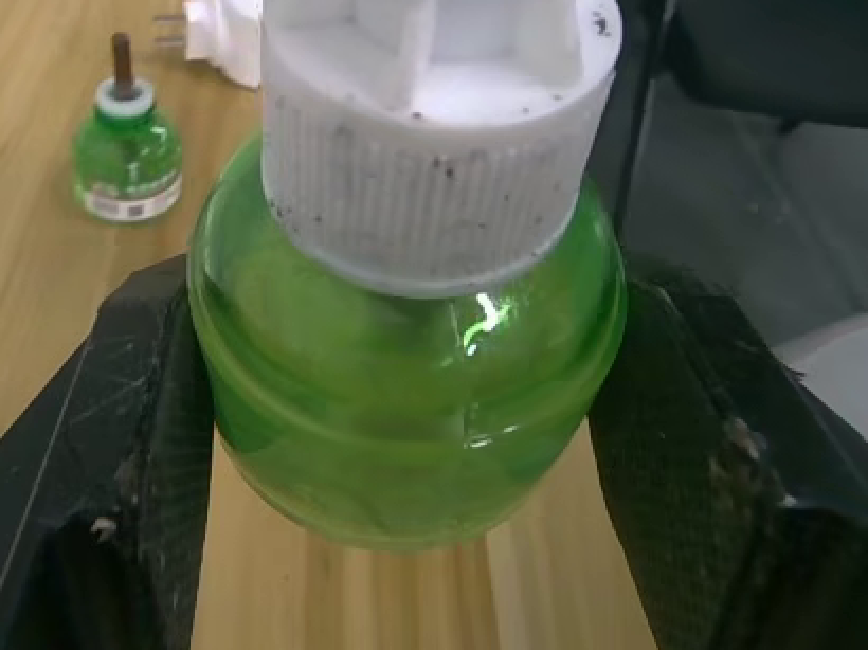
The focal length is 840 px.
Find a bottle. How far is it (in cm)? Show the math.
Pixel: (125, 147)
Opposite edges: (81, 129), (172, 129)
Size in the image = 172 - 81 = 91 px
Physical size ≈ 3.6 cm
Depth = focal length * physical size / size in the image = 840 * 3.6 / 91 = 33.2 cm
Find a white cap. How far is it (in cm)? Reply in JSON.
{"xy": [445, 22], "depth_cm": 5.7}
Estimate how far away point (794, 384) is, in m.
0.066
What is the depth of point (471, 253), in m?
0.062
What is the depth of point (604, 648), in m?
0.242
